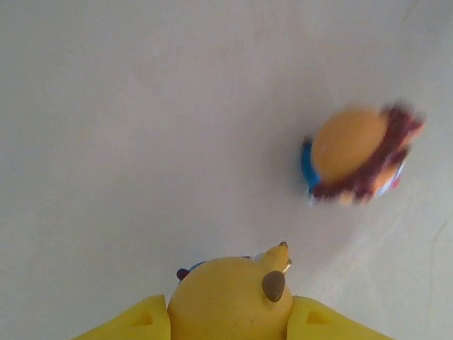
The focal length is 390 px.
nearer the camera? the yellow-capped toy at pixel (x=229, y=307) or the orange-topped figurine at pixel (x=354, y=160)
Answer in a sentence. Checking the yellow-capped toy at pixel (x=229, y=307) against the orange-topped figurine at pixel (x=354, y=160), the one with less depth is the yellow-capped toy.
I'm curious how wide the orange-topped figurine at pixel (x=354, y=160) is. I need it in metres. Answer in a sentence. A grasp on the orange-topped figurine at pixel (x=354, y=160) requires a jaw opening of about 0.028 metres.
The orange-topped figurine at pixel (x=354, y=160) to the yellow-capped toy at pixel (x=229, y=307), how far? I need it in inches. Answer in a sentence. Going straight from the orange-topped figurine at pixel (x=354, y=160) to the yellow-capped toy at pixel (x=229, y=307) covers 2.2 inches.
